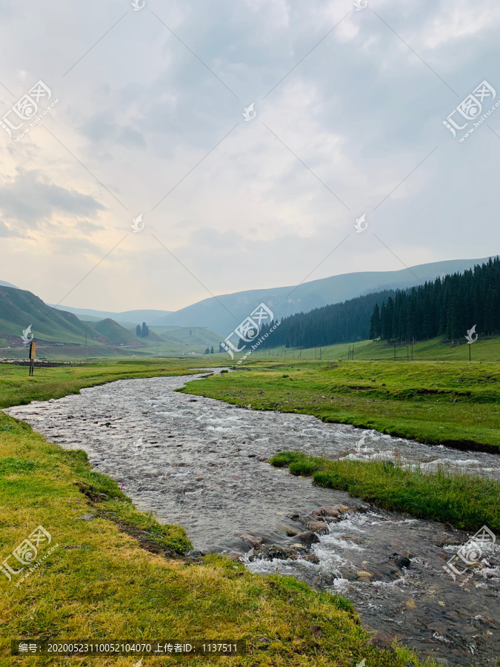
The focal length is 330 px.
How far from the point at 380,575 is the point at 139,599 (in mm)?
6277

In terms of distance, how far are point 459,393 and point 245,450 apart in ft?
101

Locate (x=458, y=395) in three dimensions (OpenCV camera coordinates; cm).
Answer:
(2453, 729, 3909)

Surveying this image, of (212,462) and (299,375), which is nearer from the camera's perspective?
(212,462)

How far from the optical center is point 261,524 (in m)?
11.7

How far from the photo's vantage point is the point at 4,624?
582cm

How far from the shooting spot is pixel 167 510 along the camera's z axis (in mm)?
12633

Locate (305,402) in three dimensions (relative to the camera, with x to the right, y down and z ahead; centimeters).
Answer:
(685, 844, 4088)

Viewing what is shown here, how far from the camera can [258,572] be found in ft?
29.0

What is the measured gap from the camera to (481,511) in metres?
12.2

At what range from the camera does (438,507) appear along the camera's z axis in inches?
505

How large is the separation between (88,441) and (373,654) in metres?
21.2

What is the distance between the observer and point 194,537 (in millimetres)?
10578

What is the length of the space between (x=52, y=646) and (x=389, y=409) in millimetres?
34450

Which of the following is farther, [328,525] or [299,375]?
[299,375]

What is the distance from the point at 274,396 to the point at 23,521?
123 ft

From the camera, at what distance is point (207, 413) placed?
114 feet

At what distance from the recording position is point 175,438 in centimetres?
2406

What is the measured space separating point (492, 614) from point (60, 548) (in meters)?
10.4

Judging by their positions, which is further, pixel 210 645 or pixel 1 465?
pixel 1 465

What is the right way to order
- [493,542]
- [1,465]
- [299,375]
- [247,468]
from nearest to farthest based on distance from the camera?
[493,542]
[1,465]
[247,468]
[299,375]

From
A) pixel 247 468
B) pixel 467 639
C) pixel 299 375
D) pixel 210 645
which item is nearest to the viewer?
pixel 210 645

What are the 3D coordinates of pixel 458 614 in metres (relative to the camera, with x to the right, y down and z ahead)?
(4.73, 6.39, 7.54)
